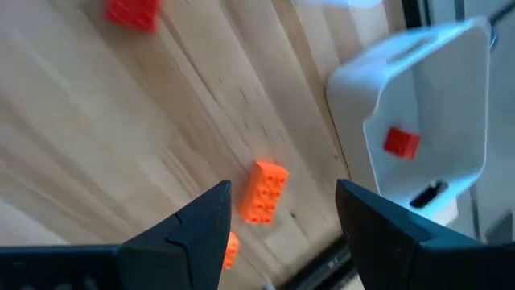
Operator: Reading the photo left to right like a line of English text, do you come to the red block seen at x=401, y=144 after or before the photo's centre?
(a) before (b) after
Robot: (b)
Operator: To hold on to the red block seen at x=401, y=144 for as long as possible while panning, which way should the camera go, left or right?
(a) left (b) right
Robot: (b)
Operator: If the picture were mirrored top-to-bottom, would the small orange block seen at x=258, y=205 then sit nearer the top edge than the red block seen at x=401, y=144?
(a) yes (b) no
Robot: (a)
Operator: If the arm reached for the image centre instead of the white bin seen at x=412, y=85, which way would it need to shift to reach the white bin seen at x=412, y=85, right or left?
(a) right (b) left
Robot: (a)
